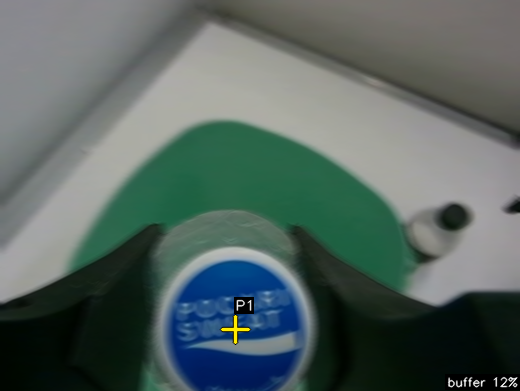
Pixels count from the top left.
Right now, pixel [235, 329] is seven centimetres from the gripper tips.
